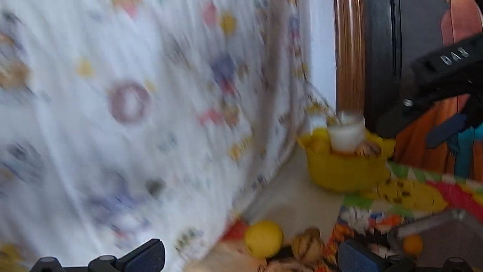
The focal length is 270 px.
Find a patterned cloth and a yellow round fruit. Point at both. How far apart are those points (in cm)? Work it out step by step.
Patterned cloth: at (132, 83), depth ≈ 19.1 cm
Yellow round fruit: at (264, 238), depth ≈ 38.3 cm
Difference in the image plane ≈ 19.7 cm
Depth difference = 38.3 − 19.1 = 19.2 cm
Straight-line distance = √(difference in the image plane² + depth difference²) = √(19.7² + 19.2²) = 27.5 cm
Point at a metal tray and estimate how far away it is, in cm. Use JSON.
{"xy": [451, 232], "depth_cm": 39.0}
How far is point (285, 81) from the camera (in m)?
0.48
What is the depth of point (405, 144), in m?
0.83
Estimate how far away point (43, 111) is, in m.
0.14
